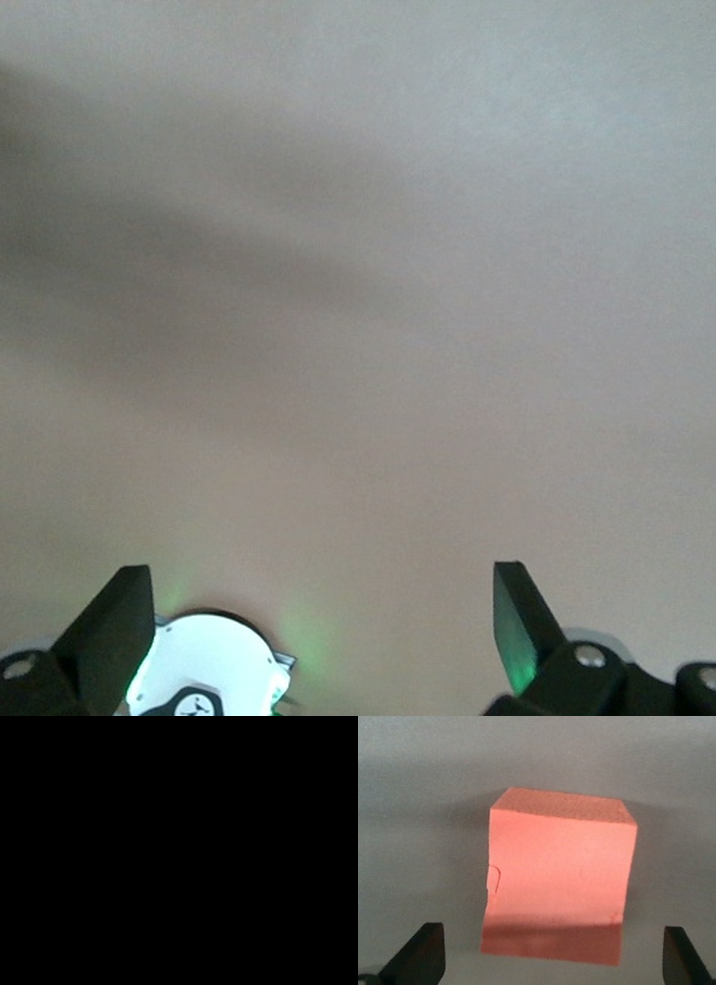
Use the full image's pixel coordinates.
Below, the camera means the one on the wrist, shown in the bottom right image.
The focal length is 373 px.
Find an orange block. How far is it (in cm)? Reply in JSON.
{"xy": [559, 878], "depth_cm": 15.4}
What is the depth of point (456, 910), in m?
0.21
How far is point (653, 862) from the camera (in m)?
0.20
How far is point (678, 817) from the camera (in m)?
0.20
